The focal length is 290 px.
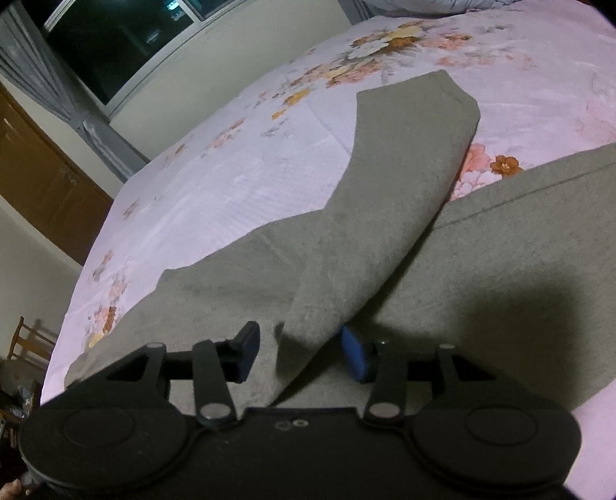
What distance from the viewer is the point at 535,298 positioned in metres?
0.127

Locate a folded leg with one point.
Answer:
(385, 200)

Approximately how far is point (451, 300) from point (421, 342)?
0.032 meters

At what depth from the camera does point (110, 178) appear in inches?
61.18

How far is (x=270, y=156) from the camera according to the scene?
41.9 centimetres

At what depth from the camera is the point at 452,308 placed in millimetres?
157

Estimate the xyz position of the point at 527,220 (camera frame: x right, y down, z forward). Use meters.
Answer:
(0.156, -0.030, 0.153)

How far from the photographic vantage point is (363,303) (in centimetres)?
16.4

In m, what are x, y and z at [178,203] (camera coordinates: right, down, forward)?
(-0.261, -0.124, 0.547)

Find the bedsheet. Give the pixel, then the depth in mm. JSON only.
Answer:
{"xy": [231, 173], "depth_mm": 465}

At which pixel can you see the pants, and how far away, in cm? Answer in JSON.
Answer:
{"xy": [239, 277], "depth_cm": 24.8}

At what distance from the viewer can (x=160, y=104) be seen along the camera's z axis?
135.8 cm

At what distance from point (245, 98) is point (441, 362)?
3.241 ft

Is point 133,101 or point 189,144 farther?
point 133,101

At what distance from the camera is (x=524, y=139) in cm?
18.5

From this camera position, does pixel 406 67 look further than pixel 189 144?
No

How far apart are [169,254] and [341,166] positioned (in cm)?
30.1

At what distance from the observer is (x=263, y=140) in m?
0.481

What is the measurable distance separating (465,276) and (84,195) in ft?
7.348

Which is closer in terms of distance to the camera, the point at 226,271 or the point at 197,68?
the point at 226,271
